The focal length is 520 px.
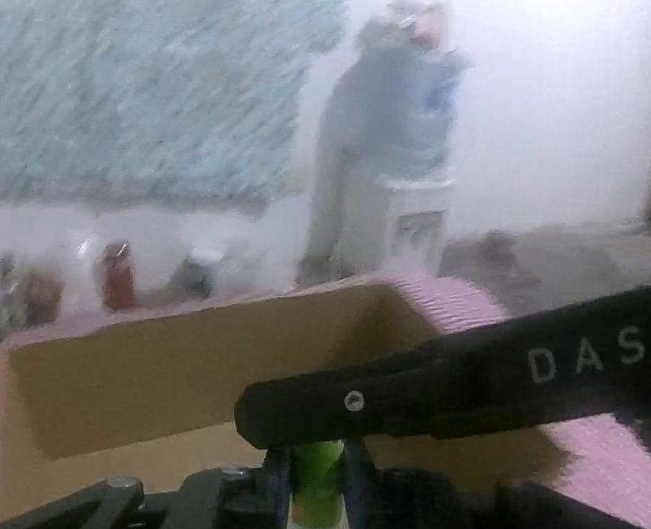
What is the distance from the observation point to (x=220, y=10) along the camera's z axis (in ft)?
4.249

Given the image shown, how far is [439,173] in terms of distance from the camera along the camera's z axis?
5.077 ft

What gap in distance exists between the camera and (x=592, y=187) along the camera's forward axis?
2.337m

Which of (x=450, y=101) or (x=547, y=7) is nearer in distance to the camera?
(x=450, y=101)

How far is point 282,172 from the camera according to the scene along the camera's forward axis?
157.9 cm

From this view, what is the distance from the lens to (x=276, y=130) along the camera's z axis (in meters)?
1.516

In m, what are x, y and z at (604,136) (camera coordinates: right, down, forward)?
(1.350, -0.651, 2.232)

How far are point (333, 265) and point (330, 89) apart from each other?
0.579 m

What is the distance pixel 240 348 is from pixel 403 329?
13.0 centimetres

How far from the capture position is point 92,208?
1345 mm

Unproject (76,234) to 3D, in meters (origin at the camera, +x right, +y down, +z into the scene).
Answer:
(-0.697, -0.096, 1.347)

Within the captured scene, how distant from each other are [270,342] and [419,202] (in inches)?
47.16

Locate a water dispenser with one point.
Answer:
[401, 165]

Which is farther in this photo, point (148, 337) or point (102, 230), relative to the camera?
point (102, 230)

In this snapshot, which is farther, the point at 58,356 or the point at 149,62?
the point at 149,62

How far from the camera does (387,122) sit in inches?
58.68

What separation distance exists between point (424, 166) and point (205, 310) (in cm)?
124.5

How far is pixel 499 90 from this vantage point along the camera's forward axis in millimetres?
1808
